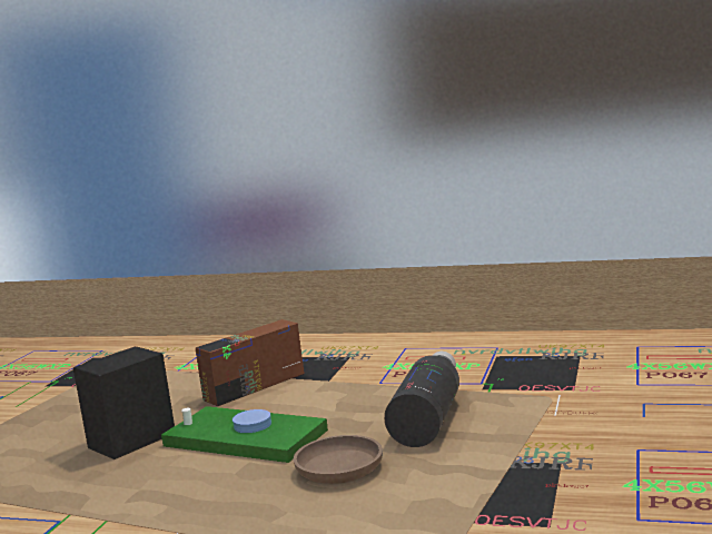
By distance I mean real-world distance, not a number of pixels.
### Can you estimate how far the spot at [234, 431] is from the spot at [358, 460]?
14.8cm

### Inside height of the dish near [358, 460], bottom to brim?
1.2cm

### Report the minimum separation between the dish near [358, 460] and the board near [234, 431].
1.4cm

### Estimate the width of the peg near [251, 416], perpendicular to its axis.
3.9cm

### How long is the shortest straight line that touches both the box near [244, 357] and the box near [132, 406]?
7.2cm

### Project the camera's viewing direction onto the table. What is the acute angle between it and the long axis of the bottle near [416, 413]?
17 degrees

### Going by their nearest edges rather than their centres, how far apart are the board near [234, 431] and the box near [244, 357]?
3.0cm

